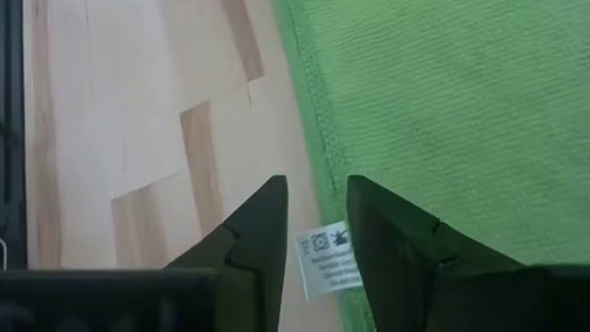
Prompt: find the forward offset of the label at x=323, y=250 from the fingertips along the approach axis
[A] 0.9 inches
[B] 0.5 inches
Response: [B] 0.5 inches

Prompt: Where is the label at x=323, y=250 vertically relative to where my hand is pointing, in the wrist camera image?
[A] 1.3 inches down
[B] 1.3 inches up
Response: [A] 1.3 inches down

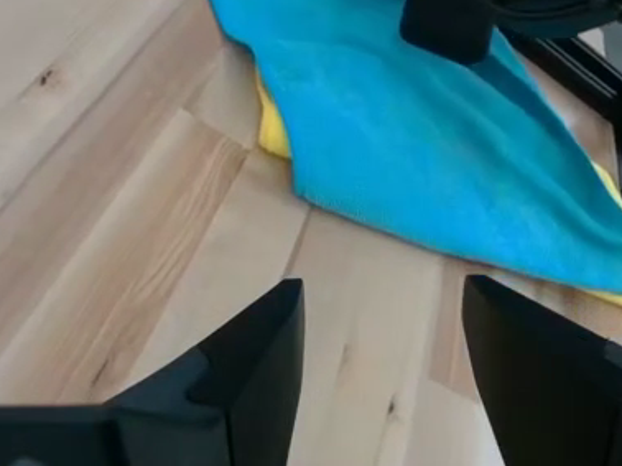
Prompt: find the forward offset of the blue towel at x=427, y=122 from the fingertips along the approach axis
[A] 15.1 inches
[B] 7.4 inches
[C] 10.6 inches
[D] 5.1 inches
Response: [C] 10.6 inches

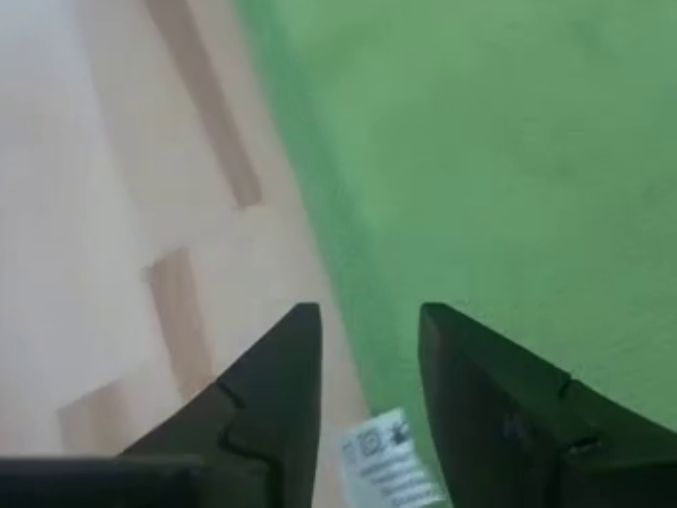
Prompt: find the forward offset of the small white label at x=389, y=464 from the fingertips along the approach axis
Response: 0.8 inches.

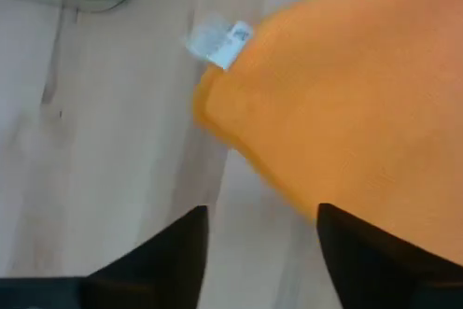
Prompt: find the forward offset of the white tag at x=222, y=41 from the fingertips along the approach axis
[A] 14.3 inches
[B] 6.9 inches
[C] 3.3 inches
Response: [C] 3.3 inches

